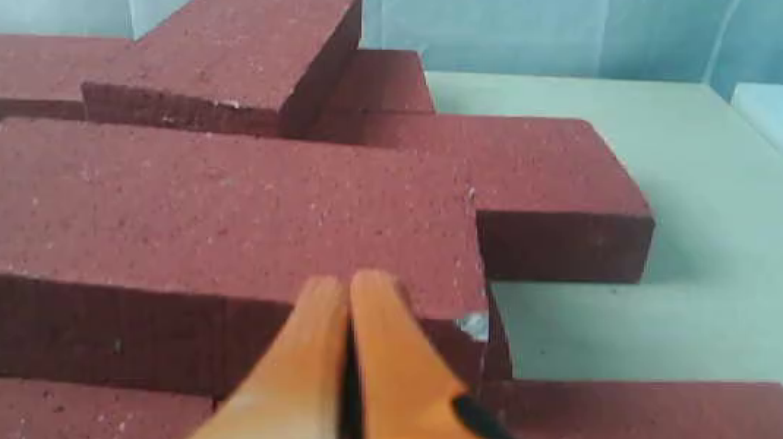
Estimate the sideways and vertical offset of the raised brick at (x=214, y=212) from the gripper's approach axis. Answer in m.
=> Left 0.057 m and down 0.064 m.
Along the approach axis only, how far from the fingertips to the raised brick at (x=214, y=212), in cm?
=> About 17.1 cm.
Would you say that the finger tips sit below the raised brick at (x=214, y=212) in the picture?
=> Yes.
